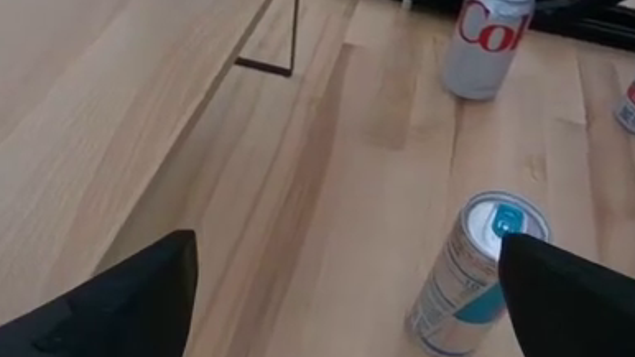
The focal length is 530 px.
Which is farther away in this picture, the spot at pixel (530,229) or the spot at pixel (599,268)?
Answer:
The spot at pixel (530,229).
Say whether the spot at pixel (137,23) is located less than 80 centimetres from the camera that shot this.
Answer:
Yep.
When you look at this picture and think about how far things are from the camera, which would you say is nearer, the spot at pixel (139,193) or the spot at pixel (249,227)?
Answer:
The spot at pixel (139,193).
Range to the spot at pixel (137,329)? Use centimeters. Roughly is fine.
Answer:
8 centimetres.
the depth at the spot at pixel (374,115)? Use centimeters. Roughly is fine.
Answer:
55 centimetres.
